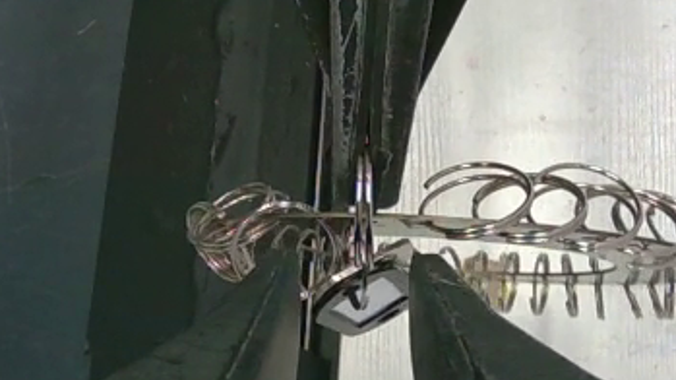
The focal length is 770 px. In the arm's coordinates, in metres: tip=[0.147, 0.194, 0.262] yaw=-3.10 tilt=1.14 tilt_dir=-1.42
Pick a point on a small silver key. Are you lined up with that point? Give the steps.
Small silver key: pixel (367, 299)
Going straight down, the gripper lands at: (365, 277)
Error right in the picture ≈ -0.002 m
Error up in the picture ≈ -0.004 m
Picture right, in the arm's axes = (cos(yaw), sin(yaw)) = (cos(-3.10), sin(-3.10)) = (-0.999, -0.042)
Picture up, in the arm's axes = (-sin(yaw), cos(yaw)) = (0.042, -0.999)
Move = error right × picture right + error up × picture up = -0.002 × (-0.999, -0.042) + (-0.004) × (0.042, -0.999) = (0.002, 0.004) m
New position = tip + move = (0.147, 0.194) + (0.002, 0.004) = (0.149, 0.198) m
Length of the move = √(0.002² + 0.004²) = 0.004 m
Lined up (within 0.02 m)? 0.004 < 0.02, so yes
